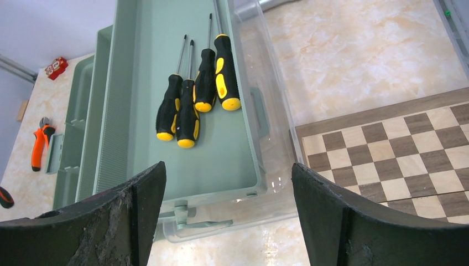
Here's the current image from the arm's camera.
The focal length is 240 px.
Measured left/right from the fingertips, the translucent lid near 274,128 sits 0.080 metres to the right.
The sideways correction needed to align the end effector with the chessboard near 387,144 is 0.237 metres to the right.
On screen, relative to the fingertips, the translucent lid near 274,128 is higher.
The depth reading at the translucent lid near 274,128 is 0.457 metres.
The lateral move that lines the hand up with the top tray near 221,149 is 0.010 metres to the left.
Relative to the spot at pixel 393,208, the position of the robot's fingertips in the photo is higher.
